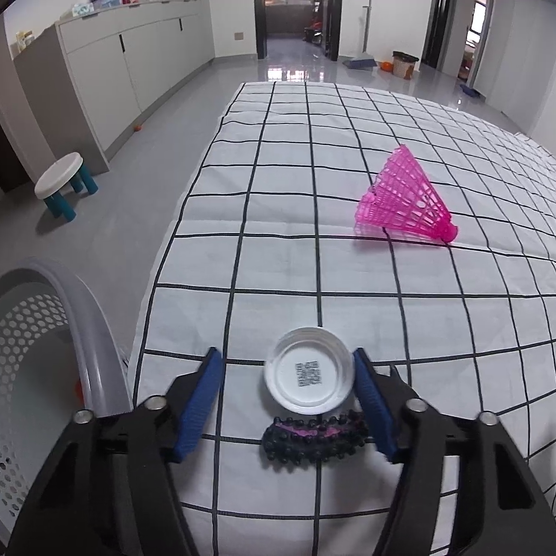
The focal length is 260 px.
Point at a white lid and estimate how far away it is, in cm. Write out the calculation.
Position in the image: (308, 367)
Endpoints: (283, 407), (336, 336)
Span in pixels = √((336 − 283)² + (407 − 336)²) = 89 px
Real span ≈ 4.1 cm
Depth = focal length × real span ÷ span in pixels = 260 × 4.1 ÷ 89 = 12.0 cm
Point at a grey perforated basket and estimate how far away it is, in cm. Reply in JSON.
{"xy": [68, 348], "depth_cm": 21.9}
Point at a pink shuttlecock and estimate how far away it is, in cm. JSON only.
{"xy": [403, 201], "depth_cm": 14.2}
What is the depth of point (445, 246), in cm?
15.8
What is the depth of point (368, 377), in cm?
9.5
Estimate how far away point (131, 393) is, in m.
0.111
